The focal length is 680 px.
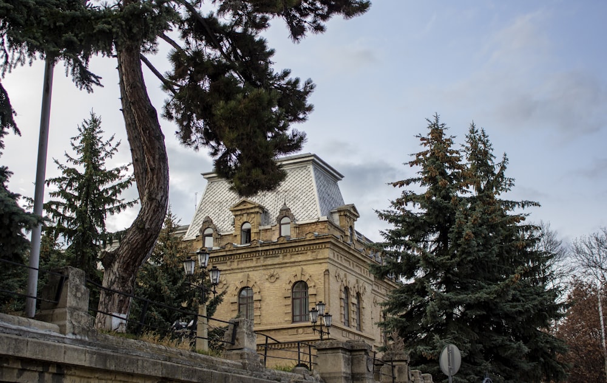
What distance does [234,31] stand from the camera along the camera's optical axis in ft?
55.9

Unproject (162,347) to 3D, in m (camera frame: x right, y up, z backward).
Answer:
(-2.26, -2.50, -10.84)

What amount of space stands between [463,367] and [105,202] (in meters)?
15.3

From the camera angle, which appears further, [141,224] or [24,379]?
[141,224]

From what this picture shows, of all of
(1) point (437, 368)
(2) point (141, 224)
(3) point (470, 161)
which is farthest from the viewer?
(3) point (470, 161)

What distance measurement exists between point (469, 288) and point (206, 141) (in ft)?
42.8

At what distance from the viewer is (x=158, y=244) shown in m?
28.2

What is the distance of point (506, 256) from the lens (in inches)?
1080

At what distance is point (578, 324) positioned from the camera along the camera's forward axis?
39438 mm

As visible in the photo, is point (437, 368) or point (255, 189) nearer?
point (255, 189)

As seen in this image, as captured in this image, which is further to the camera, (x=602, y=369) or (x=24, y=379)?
(x=602, y=369)

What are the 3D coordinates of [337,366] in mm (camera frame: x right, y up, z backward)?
(800, -4161, -16062)

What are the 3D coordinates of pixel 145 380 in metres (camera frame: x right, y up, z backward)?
(-2.32, -2.78, -9.95)

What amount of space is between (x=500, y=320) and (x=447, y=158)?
6.70m

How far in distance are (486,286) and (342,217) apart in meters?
15.3

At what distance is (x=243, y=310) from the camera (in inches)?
1494

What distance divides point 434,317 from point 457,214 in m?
3.94

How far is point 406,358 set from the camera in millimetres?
19578

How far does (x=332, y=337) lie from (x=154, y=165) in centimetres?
2216

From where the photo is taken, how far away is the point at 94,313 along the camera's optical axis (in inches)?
1054

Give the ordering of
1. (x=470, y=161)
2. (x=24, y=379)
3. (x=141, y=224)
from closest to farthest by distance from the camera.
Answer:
(x=24, y=379) → (x=141, y=224) → (x=470, y=161)

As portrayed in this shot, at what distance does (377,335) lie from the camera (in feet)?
137

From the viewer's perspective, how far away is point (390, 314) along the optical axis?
2788cm
